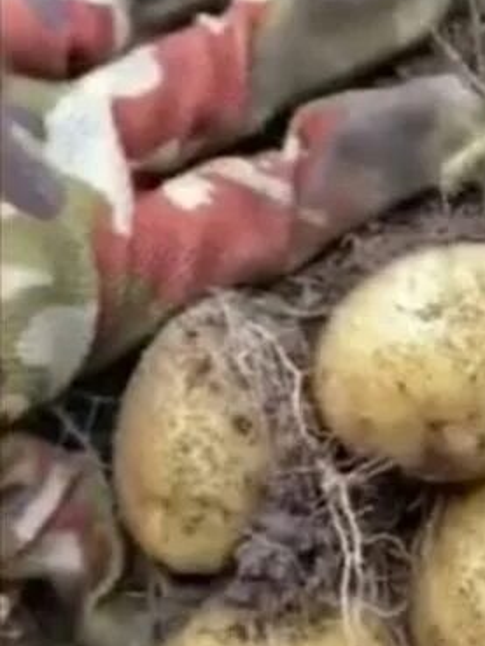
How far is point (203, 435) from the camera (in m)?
0.774
